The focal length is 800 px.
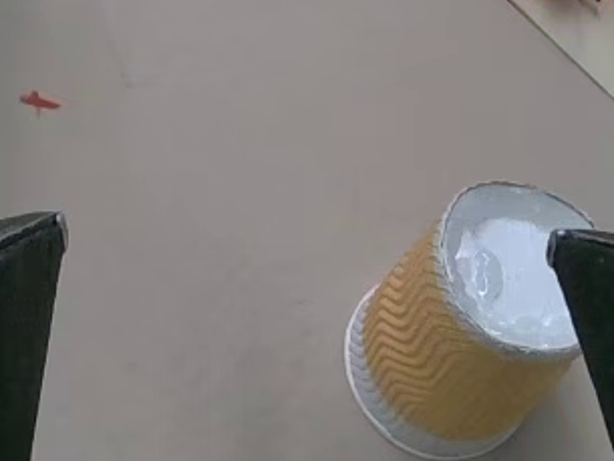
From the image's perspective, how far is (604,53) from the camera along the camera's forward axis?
0.405 m

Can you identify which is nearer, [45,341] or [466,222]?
[45,341]

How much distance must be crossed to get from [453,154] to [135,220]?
146 mm

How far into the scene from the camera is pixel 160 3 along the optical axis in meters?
0.376

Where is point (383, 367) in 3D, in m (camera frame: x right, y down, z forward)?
(0.024, 0.044, 0.262)

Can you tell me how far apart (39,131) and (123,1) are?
87mm

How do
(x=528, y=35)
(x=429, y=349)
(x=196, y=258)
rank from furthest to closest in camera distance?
(x=528, y=35), (x=196, y=258), (x=429, y=349)

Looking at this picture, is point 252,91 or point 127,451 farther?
point 252,91

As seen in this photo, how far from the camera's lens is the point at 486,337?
228mm

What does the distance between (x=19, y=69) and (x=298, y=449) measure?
0.662 ft

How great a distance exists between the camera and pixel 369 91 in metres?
0.371

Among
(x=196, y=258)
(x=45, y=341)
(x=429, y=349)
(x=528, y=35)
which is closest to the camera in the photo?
(x=45, y=341)

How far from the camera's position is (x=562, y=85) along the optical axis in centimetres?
39.2

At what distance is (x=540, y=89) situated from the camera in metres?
0.388

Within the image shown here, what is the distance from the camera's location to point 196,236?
317mm

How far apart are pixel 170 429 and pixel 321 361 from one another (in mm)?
62

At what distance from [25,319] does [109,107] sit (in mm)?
270

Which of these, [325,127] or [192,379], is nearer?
[192,379]

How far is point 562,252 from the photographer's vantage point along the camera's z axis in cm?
10.1

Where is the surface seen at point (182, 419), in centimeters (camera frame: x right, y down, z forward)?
(-4.4, 6.7, 28.0)

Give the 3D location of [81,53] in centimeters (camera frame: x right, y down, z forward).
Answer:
(-10.3, -8.1, 35.1)

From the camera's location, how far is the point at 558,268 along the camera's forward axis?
103mm

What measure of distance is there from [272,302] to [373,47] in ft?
0.484
